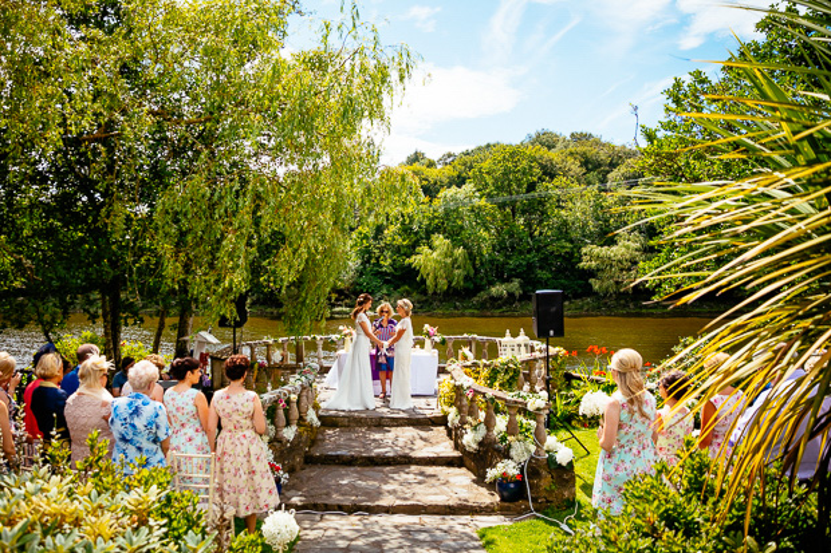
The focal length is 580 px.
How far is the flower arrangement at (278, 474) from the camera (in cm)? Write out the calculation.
Edge pixels: (273, 460), (283, 485)
Physical span ~ 28.8 cm
Apparent span = sqrt((283 - 273)**2 + (485 - 460)**2) = 27 px
Depth = focal length * physical span / apparent span = 580 * 28.8 / 27 = 618.7 cm
